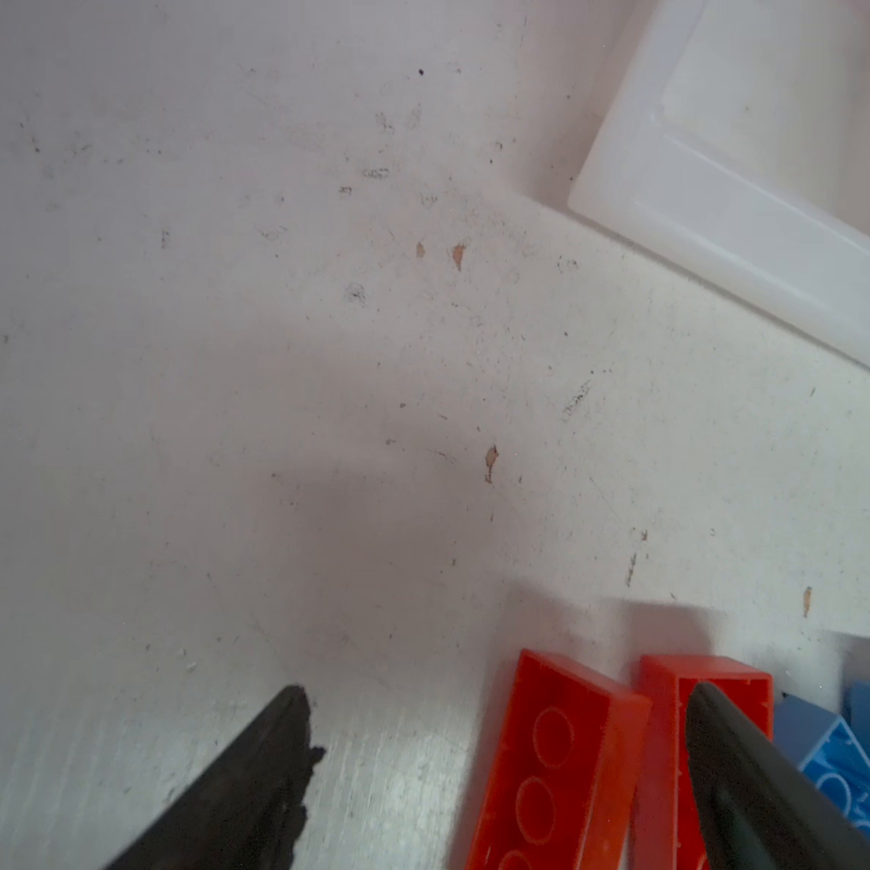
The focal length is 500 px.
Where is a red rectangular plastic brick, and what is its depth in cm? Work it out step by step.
Location: (555, 818)
Opposite edges: (493, 764), (631, 800)
Apparent size = sqrt((631 - 493)^2 + (800 - 764)^2) = 143 px
Real size ≈ 3.7 cm
Distance from the camera = focal length * real size / apparent size = 500 * 3.7 / 143 = 12.9 cm
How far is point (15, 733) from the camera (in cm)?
11.8
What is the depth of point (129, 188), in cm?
14.0
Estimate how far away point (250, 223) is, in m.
0.15
